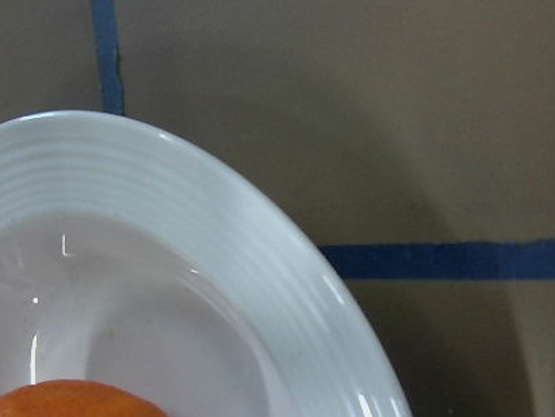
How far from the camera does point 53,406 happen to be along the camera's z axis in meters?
0.171

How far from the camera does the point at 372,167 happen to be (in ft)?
0.571

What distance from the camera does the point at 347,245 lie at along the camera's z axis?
0.179 metres

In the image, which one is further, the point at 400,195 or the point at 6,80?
the point at 6,80

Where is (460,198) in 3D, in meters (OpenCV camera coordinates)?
(0.047, -0.002, 0.164)

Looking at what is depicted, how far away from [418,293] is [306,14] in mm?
83

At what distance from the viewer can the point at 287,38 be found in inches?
7.20

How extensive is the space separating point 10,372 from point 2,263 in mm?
48

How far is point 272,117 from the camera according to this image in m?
0.188

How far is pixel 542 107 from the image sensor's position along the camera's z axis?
153mm

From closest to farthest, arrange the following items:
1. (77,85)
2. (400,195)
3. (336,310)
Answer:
1. (336,310)
2. (400,195)
3. (77,85)

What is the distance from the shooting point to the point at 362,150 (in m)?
0.175

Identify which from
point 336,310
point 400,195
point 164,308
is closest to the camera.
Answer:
point 336,310

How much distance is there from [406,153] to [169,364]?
0.103 m

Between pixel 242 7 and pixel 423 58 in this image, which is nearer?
pixel 423 58

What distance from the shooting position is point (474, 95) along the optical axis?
6.31 inches

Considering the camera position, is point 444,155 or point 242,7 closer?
point 444,155

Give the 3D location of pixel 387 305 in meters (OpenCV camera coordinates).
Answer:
(0.030, 0.027, 0.175)

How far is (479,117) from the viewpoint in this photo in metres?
0.160

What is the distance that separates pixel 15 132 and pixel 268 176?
8.0 cm

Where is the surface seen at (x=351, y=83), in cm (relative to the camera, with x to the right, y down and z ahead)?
(2.0, -3.4, 17.5)

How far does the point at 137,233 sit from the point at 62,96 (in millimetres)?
75

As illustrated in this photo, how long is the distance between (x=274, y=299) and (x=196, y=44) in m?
0.088
